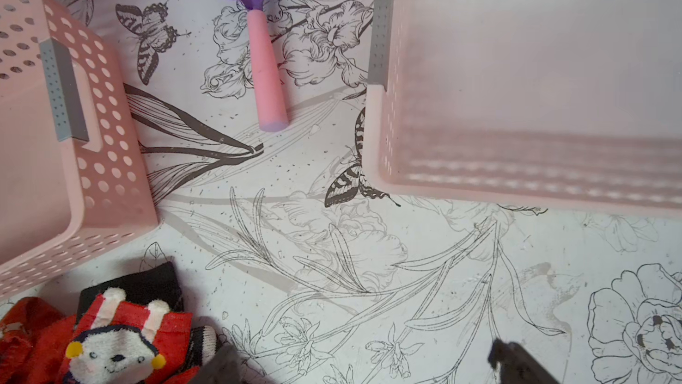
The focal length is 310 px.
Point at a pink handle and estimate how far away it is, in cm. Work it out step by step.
Position in the image: (267, 84)
Opposite edges: (254, 10), (275, 131)
Size in the image = √((275 − 254)² + (131 − 10)²) = 123 px
Physical size ≈ 10.4 cm
Distance from the camera = focal length × physical size / size in the image = 310 × 10.4 / 123 = 26.2 cm
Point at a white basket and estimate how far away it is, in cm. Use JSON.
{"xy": [594, 57], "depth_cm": 26.2}
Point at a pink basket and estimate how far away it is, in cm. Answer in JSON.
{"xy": [42, 198], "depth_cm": 30.5}
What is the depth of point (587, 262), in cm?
24.5
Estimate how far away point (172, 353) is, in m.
0.25
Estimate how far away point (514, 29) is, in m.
0.27
